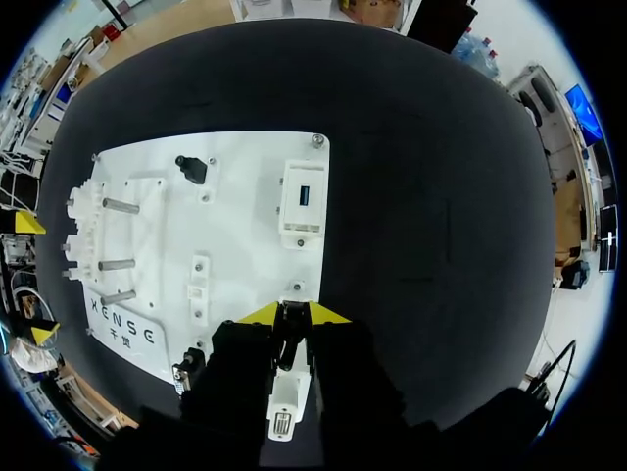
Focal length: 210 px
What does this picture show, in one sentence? It shows a gripper working over a white board of fixtures and pegs on a dark table in a cluttered room.
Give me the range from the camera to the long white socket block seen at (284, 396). 9.5 cm
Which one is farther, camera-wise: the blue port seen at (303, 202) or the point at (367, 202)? the point at (367, 202)
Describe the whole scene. A wide-angle camera looks down at a dark table holding a white board fitted with metal pegs, white blocks and small black parts. A black gripper with yellow parts reaches in from the bottom of the view. Cluttered shelves, desks and screens surround the table.
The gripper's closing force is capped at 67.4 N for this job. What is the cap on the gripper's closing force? 67.4 N
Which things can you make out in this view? A white board with metal pegs and white fixtures, a dark table, a black gripper with yellow parts, and some shelves and monitors around the edges.
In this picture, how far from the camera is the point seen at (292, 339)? 9.1 cm
